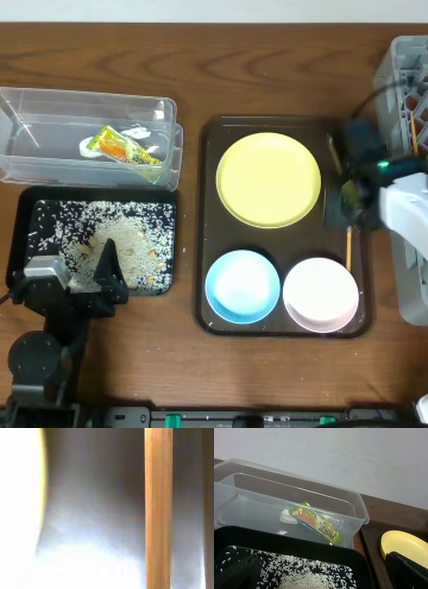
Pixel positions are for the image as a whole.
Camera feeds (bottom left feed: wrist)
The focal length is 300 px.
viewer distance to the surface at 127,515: 14.9 cm
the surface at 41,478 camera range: 15.1 cm
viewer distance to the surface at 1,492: 15.3 cm
